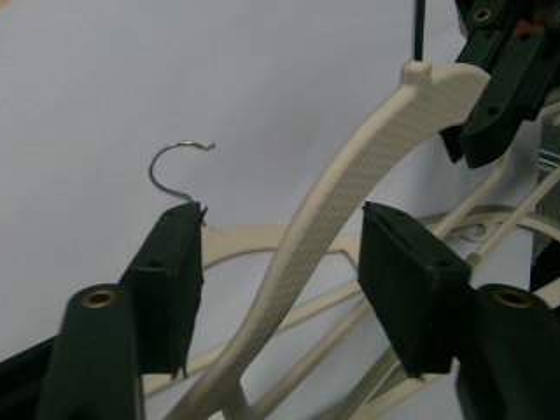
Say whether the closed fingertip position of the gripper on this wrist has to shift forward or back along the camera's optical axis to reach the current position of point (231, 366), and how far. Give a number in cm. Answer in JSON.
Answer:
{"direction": "back", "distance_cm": 3.3}

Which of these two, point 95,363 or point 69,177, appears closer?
point 95,363

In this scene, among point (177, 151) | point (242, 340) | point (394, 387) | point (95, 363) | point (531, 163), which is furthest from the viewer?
point (531, 163)

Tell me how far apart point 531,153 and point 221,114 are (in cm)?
23.5

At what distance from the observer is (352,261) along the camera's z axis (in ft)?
0.765

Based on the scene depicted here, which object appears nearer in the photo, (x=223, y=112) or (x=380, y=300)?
(x=380, y=300)

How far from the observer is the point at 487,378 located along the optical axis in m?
0.064

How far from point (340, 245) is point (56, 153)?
0.676ft

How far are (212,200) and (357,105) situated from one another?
0.149 m

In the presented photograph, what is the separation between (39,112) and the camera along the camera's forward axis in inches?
10.87

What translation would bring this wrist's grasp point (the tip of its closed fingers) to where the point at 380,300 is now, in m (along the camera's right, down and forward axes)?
(0.026, 0.014, -0.019)

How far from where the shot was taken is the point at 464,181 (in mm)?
279

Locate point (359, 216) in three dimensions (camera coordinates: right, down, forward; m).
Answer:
(0.051, 0.004, 0.254)

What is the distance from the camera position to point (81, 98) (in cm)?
28.9

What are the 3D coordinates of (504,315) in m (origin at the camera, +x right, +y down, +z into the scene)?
(0.038, 0.018, 0.068)

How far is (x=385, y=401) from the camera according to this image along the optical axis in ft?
0.622

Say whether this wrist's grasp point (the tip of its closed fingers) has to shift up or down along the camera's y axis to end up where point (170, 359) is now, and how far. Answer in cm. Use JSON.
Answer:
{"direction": "down", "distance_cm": 2.3}

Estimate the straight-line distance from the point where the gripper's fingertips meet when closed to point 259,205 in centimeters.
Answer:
13.8

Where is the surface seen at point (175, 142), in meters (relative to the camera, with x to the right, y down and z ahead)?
(-0.077, -0.049, 0.272)

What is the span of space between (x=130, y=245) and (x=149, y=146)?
83mm

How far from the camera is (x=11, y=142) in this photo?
25.8 cm

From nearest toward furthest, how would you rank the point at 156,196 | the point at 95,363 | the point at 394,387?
the point at 95,363
the point at 394,387
the point at 156,196

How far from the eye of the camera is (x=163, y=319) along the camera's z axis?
0.238 feet

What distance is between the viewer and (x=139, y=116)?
28.5 cm

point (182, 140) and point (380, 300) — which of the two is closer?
point (380, 300)

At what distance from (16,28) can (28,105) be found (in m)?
0.114

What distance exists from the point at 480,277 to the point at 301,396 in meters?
0.129
